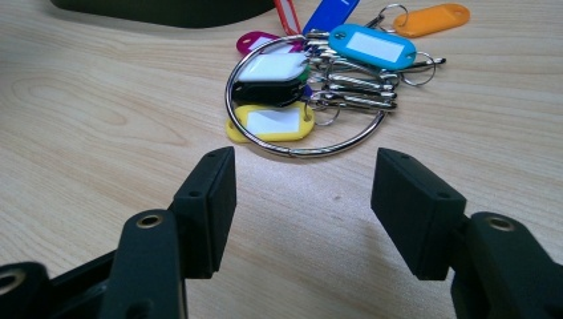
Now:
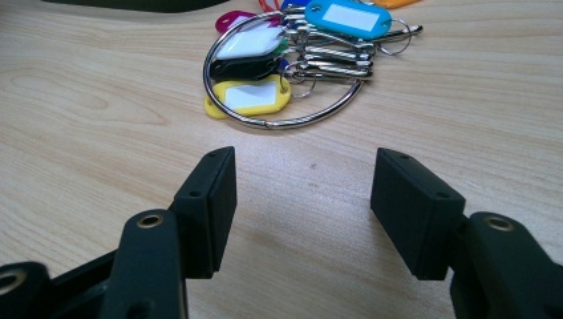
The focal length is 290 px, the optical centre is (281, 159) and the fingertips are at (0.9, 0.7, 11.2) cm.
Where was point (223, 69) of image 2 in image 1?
[244, 91]
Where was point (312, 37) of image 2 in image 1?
[335, 64]
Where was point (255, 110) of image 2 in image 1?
[277, 137]
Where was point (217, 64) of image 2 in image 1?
[238, 85]
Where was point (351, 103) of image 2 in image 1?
[374, 134]
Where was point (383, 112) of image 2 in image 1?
[406, 145]
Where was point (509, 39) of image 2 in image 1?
[532, 76]
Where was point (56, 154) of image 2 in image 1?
[74, 170]
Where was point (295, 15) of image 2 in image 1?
[318, 40]
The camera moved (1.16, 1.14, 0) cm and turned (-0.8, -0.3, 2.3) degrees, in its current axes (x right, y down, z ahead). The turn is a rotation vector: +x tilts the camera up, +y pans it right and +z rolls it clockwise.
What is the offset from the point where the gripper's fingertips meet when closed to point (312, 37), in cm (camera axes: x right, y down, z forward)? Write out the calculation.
Same point in image 1: (335, 64)
Lens distortion: small
With the camera's turn undone = (335, 64) rotated by (0.8, 0.3, -2.3) degrees = (333, 57)
Disparity in x = 333 - 312 = 21 px
Pixels from centre = 333 - 281 = 52 px
Depth = (focal length · move right - pixels from centre · move ahead) / disparity = (290 · 1.16 - 52 · 0) / 21 = (336.4 - 0) / 21 = 336.4 / 21 = 16.0 cm
Right of the camera = (x - centre x) · depth / focal length = (312 - 281) · 16.0 / 290 = 1.7 cm
Down from the camera = (y - centre y) · depth / focal length = (37 - 159) · 16.0 / 290 = -6.7 cm
From the fingertips = (right, down, depth) - fingertips = (1.7, -6.7, 16.0) - (0.9, 0.7, 11.2) = (0.8, -7.4, 4.8) cm
Would closing now pinch that exact spot? no
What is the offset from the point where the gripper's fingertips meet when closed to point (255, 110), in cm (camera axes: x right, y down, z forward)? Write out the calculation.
Same point in image 1: (277, 137)
Lens distortion: small
With the camera's turn undone = (277, 137) rotated by (0.8, 0.3, -2.3) degrees = (278, 133)
Disparity in x = 278 - 255 = 23 px
Pixels from centre = 278 - 281 = -3 px
Depth = (focal length · move right - pixels from centre · move ahead) / disparity = (290 · 1.16 - (-3) · 0) / 23 = (336.4 - 0) / 23 = 336.4 / 23 = 14.6 cm
Right of the camera = (x - centre x) · depth / focal length = (255 - 281) · 14.6 / 290 = -1.3 cm
Down from the camera = (y - centre y) · depth / focal length = (110 - 159) · 14.6 / 290 = -2.5 cm
From the fingertips = (right, down, depth) - fingertips = (-1.3, -2.5, 14.6) - (0.9, 0.7, 11.2) = (-2.2, -3.2, 3.4) cm
Would closing now pinch that exact spot? no
